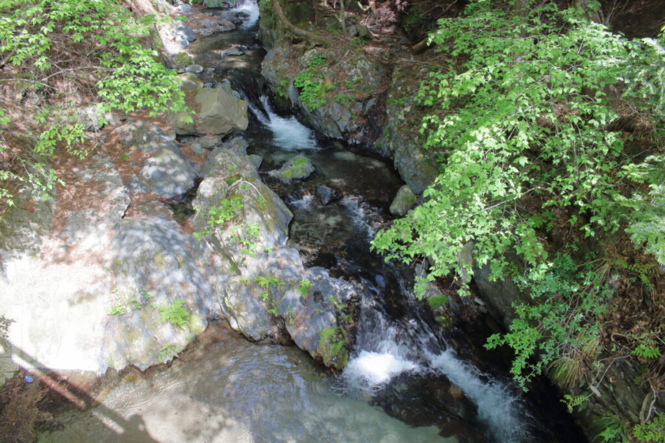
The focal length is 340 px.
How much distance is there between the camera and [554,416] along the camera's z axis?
4.92 m

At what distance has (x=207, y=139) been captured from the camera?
9.18 meters

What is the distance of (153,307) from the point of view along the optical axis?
18.2ft

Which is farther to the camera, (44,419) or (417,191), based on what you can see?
(417,191)

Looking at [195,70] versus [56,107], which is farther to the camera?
[195,70]

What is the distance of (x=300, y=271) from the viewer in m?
6.37

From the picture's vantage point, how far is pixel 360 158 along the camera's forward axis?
33.0ft

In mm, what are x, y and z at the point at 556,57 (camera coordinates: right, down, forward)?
(2816, -2068, 4258)

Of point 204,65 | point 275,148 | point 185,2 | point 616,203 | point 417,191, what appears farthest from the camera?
point 185,2

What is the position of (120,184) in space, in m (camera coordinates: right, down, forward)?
(-4.38, -0.77, 6.99)

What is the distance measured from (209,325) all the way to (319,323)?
196cm

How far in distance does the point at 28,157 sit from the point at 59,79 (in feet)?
8.33

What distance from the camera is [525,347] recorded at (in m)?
4.69

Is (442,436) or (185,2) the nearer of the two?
(442,436)

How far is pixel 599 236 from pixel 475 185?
78.3 inches

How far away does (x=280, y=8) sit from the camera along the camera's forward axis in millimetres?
12367

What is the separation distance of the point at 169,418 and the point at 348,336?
280cm

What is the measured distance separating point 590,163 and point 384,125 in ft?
22.1

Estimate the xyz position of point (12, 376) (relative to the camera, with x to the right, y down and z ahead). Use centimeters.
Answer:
(-446, 217, 472)

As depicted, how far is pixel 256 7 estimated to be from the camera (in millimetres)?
18312

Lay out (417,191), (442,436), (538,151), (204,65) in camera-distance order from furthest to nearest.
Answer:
(204,65) → (417,191) → (538,151) → (442,436)

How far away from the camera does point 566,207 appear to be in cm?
508

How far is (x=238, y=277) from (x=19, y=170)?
13.6 feet
